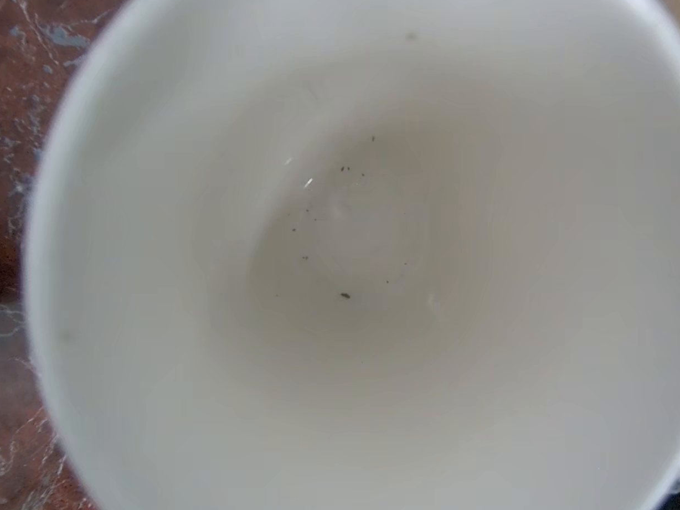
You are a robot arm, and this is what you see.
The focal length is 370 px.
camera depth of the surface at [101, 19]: 138 mm
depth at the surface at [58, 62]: 140 mm
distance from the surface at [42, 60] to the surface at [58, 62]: 5 mm
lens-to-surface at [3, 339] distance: 154 mm
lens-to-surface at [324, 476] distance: 66 mm
